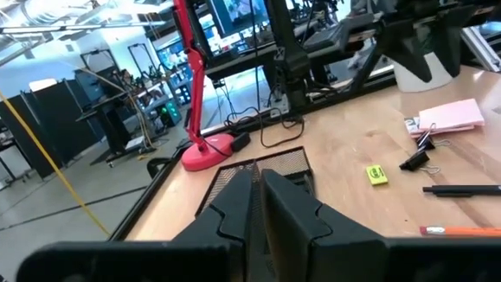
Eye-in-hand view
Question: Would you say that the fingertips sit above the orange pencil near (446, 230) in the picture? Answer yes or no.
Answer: Yes.

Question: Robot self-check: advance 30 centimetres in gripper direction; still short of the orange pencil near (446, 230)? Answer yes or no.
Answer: No.

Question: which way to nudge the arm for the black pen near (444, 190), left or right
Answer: Right.

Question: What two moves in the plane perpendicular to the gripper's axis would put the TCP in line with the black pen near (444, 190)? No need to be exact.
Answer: 23 centimetres to the right / 11 centimetres down.

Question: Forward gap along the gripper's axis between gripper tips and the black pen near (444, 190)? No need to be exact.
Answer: About 17 centimetres.

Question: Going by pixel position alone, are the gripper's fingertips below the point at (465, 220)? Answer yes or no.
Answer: No.

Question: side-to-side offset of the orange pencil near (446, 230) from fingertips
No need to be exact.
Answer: 20 centimetres to the right.

